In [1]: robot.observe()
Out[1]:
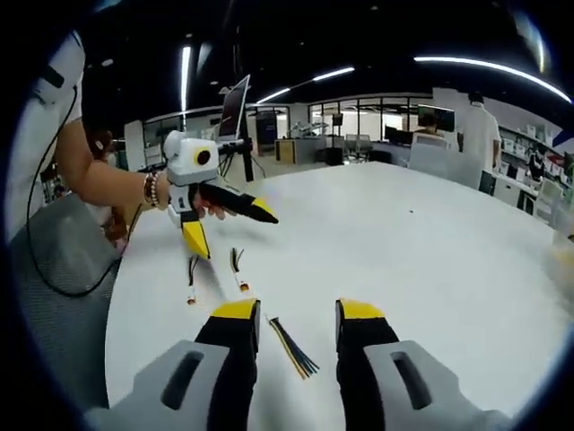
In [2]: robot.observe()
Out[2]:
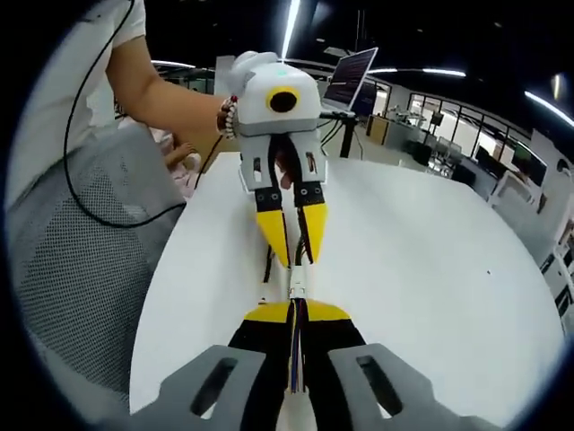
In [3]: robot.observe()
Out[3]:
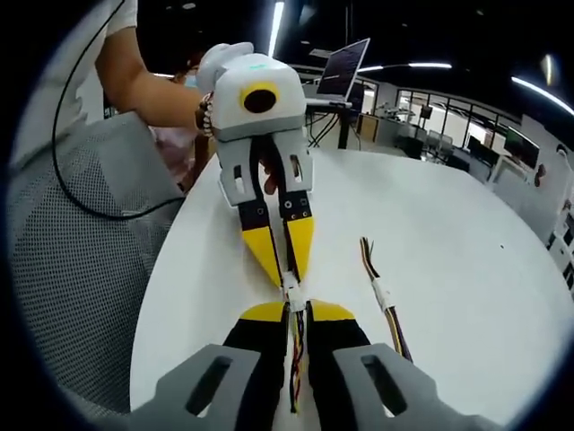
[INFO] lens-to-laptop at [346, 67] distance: 468 millimeters.
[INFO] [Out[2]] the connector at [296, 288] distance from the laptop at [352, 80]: 634 millimeters.
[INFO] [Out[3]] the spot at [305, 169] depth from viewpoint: 151 millimeters.
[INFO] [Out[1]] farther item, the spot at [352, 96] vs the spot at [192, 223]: The spot at [352, 96].
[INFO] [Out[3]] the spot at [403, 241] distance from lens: 222 millimeters.
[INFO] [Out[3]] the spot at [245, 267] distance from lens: 177 millimeters.
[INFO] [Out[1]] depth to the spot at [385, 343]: 60 millimeters.
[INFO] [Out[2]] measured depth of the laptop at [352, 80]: 475 millimeters.
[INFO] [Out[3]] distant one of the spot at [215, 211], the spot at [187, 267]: The spot at [215, 211].
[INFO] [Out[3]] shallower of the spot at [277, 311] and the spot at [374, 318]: The spot at [277, 311].
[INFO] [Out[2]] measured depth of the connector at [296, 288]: 139 millimeters.
